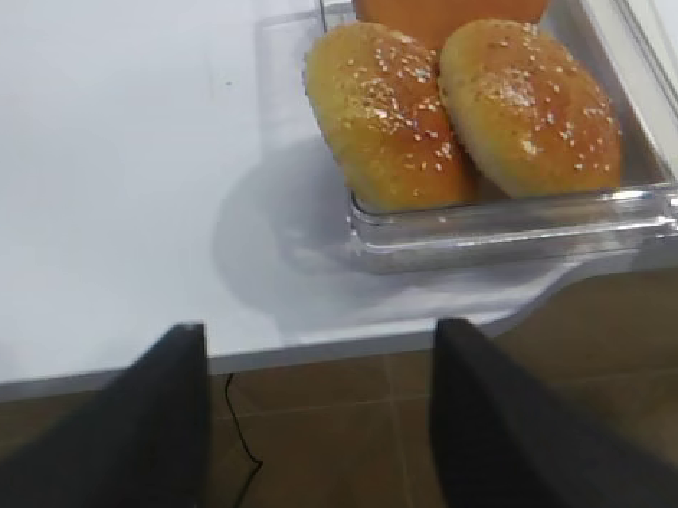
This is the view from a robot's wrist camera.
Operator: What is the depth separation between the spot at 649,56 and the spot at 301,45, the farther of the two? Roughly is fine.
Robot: 52 millimeters
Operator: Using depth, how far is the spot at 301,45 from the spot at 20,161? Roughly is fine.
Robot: 155 millimeters
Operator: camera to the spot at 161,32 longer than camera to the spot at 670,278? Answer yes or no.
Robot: no
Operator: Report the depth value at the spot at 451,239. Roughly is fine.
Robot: 263 millimeters
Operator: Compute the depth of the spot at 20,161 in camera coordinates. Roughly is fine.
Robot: 335 millimeters
